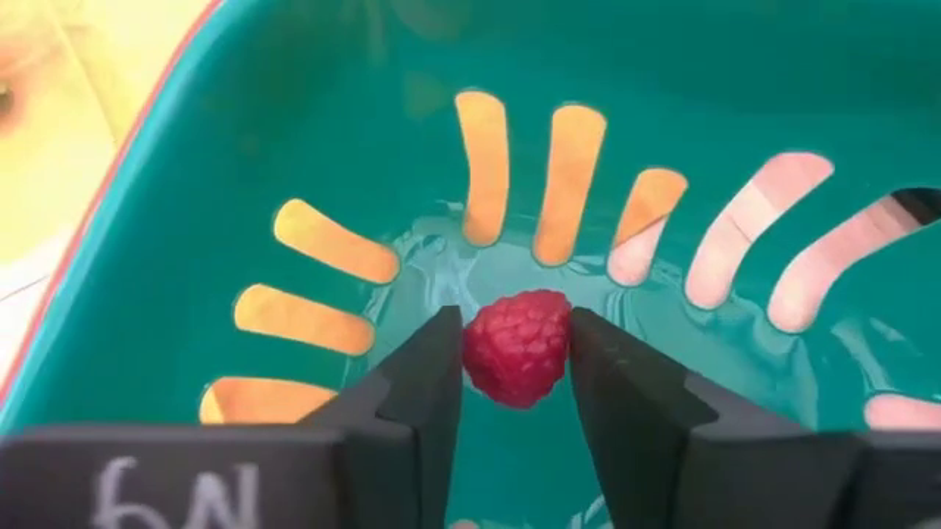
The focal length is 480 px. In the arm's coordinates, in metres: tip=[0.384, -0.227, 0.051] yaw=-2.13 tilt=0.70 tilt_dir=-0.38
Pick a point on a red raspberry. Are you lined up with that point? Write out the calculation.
Red raspberry: pixel (516, 344)
Spot straight below the gripper: (513, 345)
Gap right in the picture ≈ 0.001 m
Gap up in the picture ≈ -0.002 m
Picture right, in the arm's axes = (cos(yaw), sin(yaw)) = (cos(-2.13), sin(-2.13)) = (-0.531, -0.848)
Picture up, in the arm's axes = (-sin(yaw), cos(yaw)) = (0.848, -0.531)
Move = gap right × picture right + gap up × picture up = 0.001 × (-0.531, -0.848) + (-0.002) × (0.848, -0.531) = (-0.002, 0.000) m
Target = tip + move = (0.384, -0.227) + (-0.002, 0.000) = (0.382, -0.227) m
Distance to move = √((-0.002)² + 0.000²) = 0.002 m
Lined up (within 0.02 m)? 0.002 < 0.02, so yes
